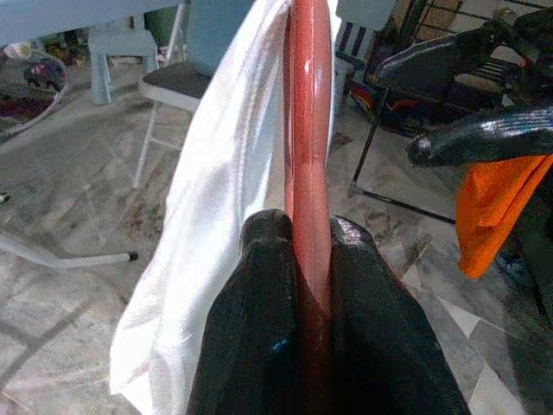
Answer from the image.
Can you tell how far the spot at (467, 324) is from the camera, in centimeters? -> 106 cm.
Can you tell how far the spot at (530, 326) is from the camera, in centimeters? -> 110 cm.
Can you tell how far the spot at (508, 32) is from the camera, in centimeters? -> 20 cm.
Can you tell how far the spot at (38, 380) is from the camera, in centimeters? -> 74 cm.
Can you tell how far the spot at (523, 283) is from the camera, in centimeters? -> 121 cm.
